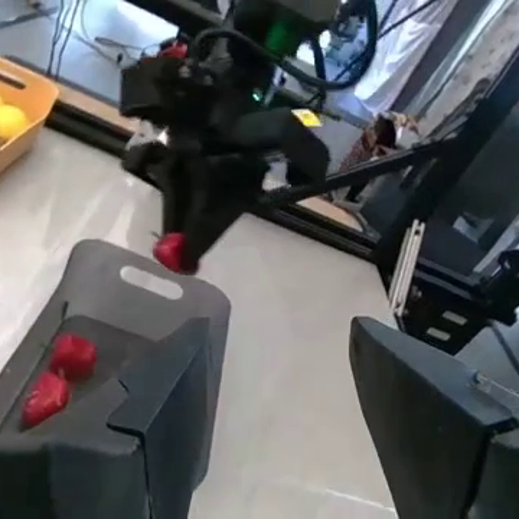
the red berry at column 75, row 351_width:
33 millimeters.
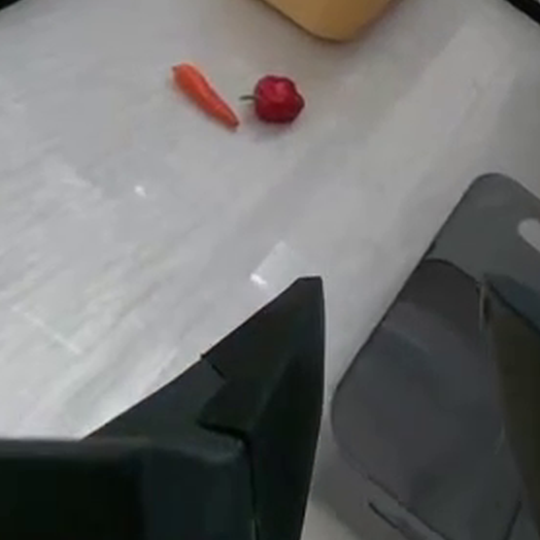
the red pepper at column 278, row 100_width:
34 millimeters.
